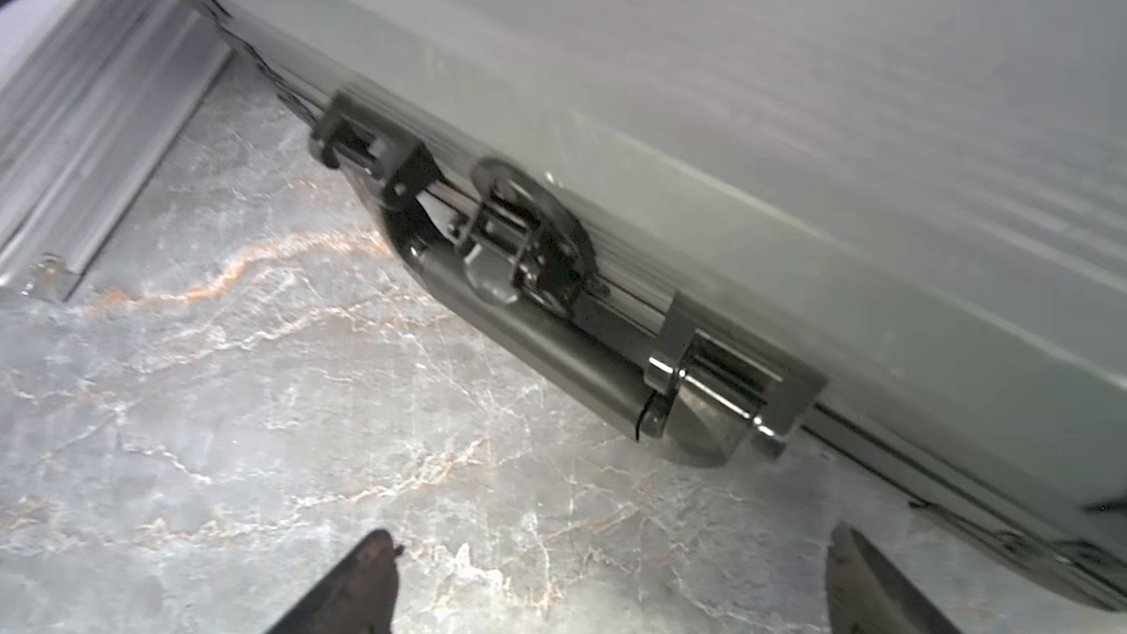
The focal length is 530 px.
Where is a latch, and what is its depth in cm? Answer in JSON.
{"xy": [732, 389], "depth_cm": 11.6}
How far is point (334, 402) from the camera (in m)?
0.21
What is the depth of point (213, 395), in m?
0.22
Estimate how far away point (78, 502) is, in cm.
21.3
